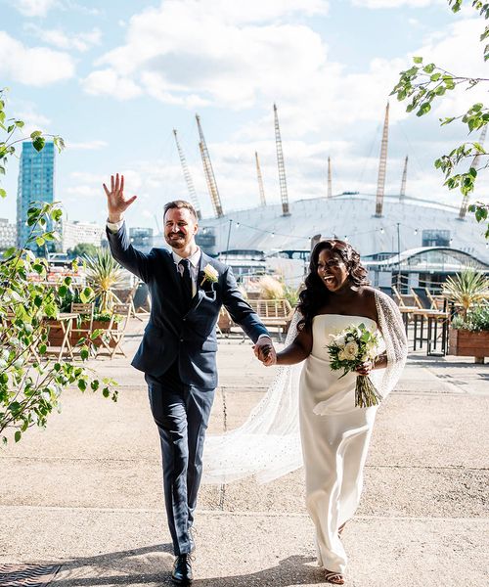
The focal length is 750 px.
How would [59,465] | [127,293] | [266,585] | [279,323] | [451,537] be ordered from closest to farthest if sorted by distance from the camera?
[266,585], [451,537], [59,465], [279,323], [127,293]

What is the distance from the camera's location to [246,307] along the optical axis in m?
4.33

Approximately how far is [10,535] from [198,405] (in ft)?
4.22

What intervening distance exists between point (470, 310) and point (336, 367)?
420 inches

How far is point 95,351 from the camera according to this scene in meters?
3.56

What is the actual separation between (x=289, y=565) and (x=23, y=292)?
189 cm

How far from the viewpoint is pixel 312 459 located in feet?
12.6

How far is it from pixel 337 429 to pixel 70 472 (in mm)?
2481

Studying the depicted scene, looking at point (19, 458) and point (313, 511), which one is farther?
point (19, 458)

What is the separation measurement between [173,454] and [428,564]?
140 centimetres

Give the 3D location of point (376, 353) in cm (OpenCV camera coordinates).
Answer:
(68, 31, 386)

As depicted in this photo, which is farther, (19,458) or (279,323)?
(279,323)

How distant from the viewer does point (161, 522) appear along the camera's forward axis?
439cm

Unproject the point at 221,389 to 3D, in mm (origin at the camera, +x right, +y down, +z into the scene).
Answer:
(-285, 1194, 9281)

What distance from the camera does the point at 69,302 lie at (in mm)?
13305

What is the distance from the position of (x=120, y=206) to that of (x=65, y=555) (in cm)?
181

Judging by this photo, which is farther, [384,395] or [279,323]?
[279,323]

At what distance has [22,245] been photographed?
343cm

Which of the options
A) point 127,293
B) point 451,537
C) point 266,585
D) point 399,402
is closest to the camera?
point 266,585

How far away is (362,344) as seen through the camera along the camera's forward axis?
372 cm

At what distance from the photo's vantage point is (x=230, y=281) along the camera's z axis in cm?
426

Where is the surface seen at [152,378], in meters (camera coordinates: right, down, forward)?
(-0.48, 0.44, 3.91)

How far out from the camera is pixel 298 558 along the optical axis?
3.88 metres
